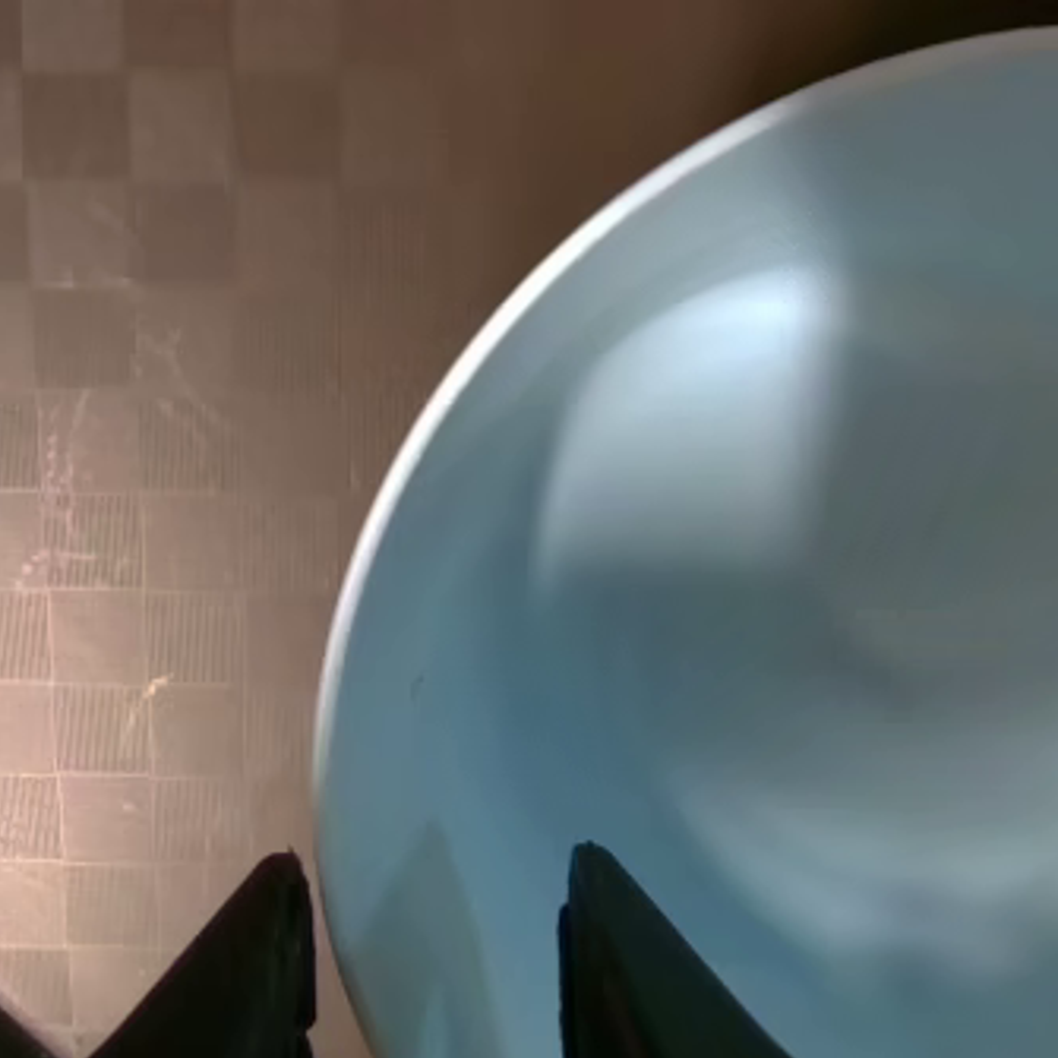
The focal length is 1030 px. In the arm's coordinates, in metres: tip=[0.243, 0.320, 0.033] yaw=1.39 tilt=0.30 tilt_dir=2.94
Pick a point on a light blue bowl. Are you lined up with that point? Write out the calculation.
Light blue bowl: pixel (892, 589)
Spot straight below the gripper: (415, 939)
Error right in the image ≈ 0.057 m
Error up in the image ≈ 0.029 m
Image right, in the arm's axes = (cos(yaw), sin(yaw)) = (cos(1.39), sin(1.39)) = (0.180, 0.984)
Image up, in the arm's axes = (-sin(yaw), cos(yaw)) = (-0.984, 0.180)
Move = error right * image right + error up * image up = 0.057 * (0.180, 0.984) + 0.029 * (-0.984, 0.180) = (-0.018, 0.061) m
Goal = tip + move = (0.243, 0.320) + (-0.018, 0.061) = (0.225, 0.381) m
Distance to move = sqrt((-0.018)^2 + 0.061^2) = 0.064 m
Lined up (within 0.02 m)? 0.064 >= 0.02, so no
